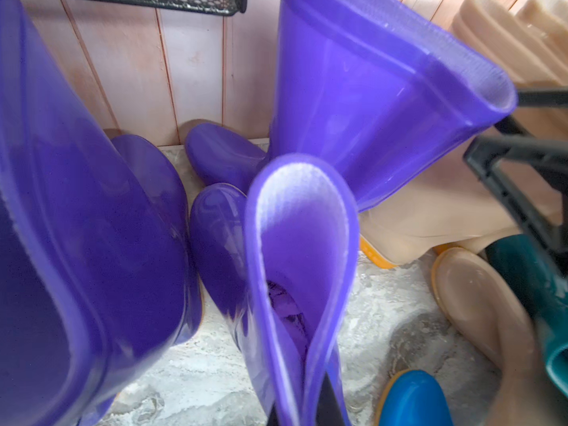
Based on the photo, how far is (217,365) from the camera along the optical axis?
293 mm

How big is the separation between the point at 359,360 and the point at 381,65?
31.0 centimetres

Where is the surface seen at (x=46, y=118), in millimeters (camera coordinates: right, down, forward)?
(-77, -29, 94)

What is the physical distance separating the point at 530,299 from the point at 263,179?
43.0cm

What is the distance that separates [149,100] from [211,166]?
0.10 metres

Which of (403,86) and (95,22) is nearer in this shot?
(403,86)

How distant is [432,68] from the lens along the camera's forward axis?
0.409ft

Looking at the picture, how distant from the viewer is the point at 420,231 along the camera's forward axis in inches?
10.99

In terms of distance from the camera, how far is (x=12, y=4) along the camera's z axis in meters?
0.10

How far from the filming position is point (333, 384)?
77mm

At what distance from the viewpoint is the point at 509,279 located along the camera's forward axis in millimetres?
364

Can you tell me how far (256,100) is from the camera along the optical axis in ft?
1.26

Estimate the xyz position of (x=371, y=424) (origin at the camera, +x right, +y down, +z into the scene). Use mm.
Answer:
(102, 229, 295)

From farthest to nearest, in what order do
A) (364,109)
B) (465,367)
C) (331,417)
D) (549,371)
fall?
(465,367), (549,371), (364,109), (331,417)

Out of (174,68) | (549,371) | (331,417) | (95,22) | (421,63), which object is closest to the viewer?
(331,417)

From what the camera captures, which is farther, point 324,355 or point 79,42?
point 79,42

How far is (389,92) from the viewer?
138 mm

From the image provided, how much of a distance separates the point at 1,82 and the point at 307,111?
0.13m

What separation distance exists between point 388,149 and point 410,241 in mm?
178

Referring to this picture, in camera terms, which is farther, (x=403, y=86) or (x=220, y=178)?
(x=220, y=178)

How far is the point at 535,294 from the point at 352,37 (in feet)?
1.33

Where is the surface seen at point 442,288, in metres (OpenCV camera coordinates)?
(0.219, 0.098, 0.348)

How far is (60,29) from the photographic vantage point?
254 mm
